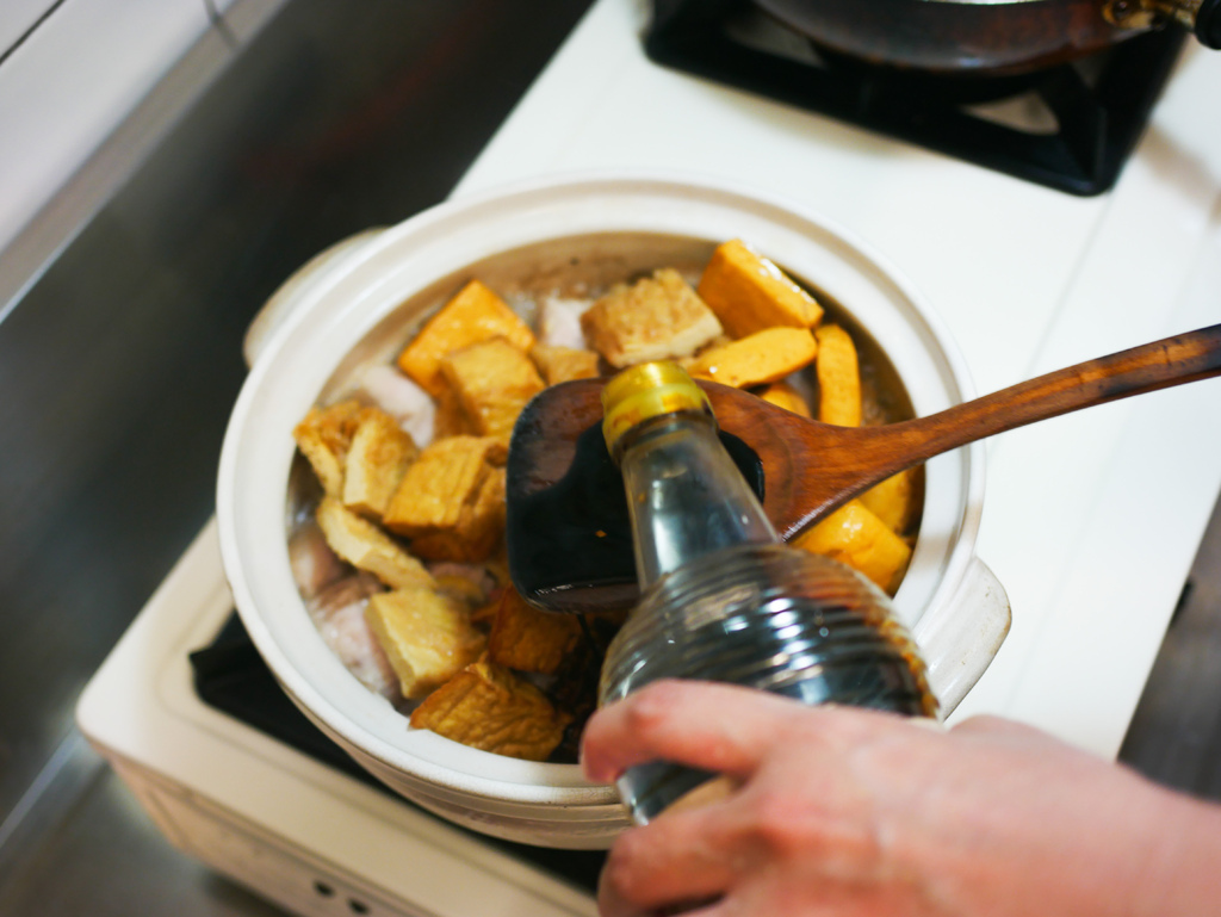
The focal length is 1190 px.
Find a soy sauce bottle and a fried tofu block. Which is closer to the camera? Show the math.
Soy sauce bottle: at (730, 582), depth: about 28.9 cm
Fried tofu block: at (494, 713), depth: about 38.6 cm
Compare the depths: 28.9 < 38.6
Answer: soy sauce bottle
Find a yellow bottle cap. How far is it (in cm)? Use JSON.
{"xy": [648, 397], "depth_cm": 33.9}
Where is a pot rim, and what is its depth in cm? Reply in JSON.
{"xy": [369, 304], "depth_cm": 45.1}
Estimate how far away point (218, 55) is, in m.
0.508
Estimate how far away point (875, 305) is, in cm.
42.6
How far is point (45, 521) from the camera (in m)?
0.551
